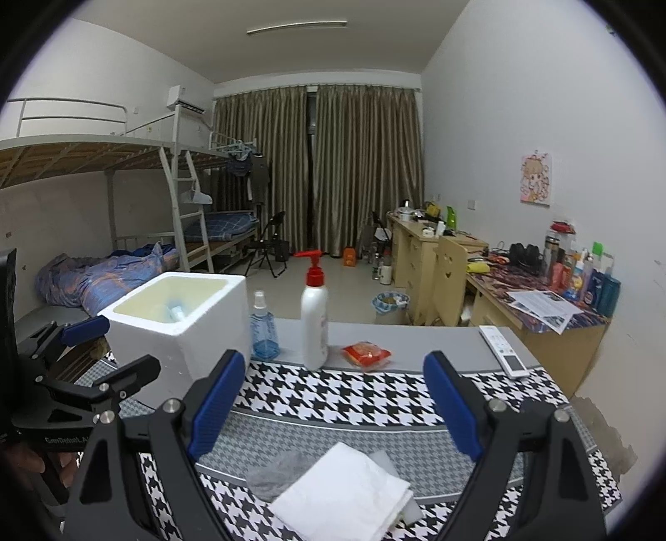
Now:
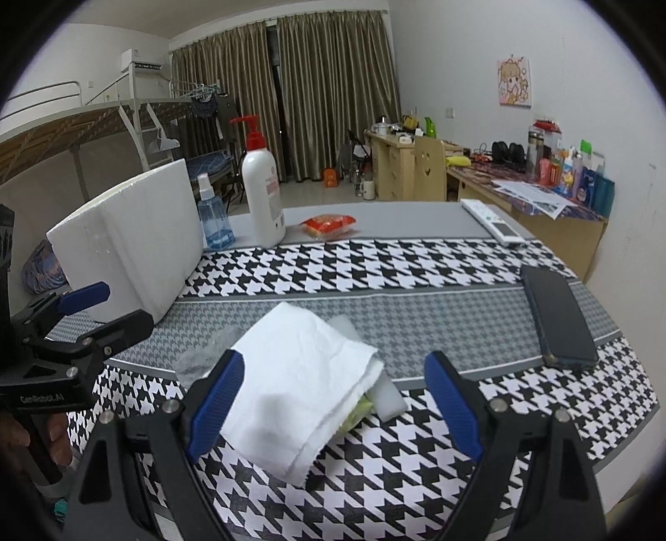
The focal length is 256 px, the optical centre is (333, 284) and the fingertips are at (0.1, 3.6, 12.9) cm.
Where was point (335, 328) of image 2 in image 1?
[380, 465]
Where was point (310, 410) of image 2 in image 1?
[368, 523]
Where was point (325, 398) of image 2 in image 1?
[377, 515]
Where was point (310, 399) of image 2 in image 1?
[367, 516]
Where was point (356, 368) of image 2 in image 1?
[396, 496]
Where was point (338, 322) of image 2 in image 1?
[379, 457]
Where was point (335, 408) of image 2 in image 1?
[383, 522]
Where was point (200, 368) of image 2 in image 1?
[270, 483]
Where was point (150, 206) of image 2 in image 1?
[217, 327]
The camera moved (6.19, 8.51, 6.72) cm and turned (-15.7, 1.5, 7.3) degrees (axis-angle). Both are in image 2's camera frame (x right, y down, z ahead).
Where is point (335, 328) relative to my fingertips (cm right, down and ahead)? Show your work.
In image 1: (380, 465)
Lens distortion: too large to triangulate
Depth by eye: about 21.8 cm
Right of the camera = (x - centre x) * depth / focal length = (335 - 333) * 21.8 / 256 = 0.2 cm
Down from the camera = (y - centre y) * depth / focal length = (328 - 284) * 21.8 / 256 = 3.7 cm
Offset = (right, down, depth) - fingertips = (0.2, 3.7, 21.8) - (0.1, 3.6, 12.9) = (0.1, 0.1, 8.9) cm
Between the fingers? no
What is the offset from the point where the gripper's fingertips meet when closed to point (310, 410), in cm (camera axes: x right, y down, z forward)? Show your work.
In image 1: (368, 523)
Lens distortion: too large to triangulate
Depth by eye: about 12.8 cm
Right of the camera: about -1.3 cm
Down from the camera: about 7.0 cm
Offset = (right, down, depth) - fingertips = (-1.3, 7.0, 12.8) - (0.1, 3.6, 12.9) = (-1.4, 3.4, -0.1) cm
Between the fingers? no
